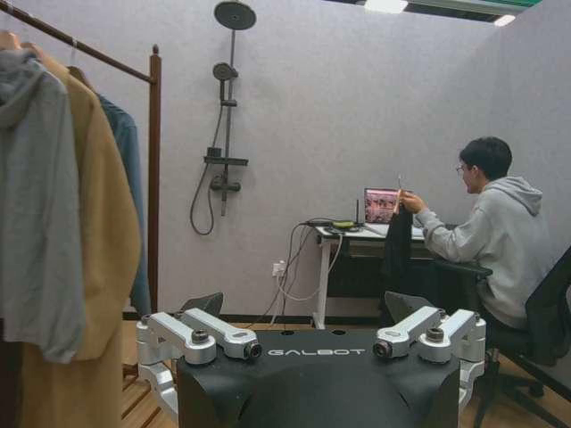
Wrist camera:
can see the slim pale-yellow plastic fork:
No
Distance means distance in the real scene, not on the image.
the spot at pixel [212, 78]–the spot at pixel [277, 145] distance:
58 centimetres
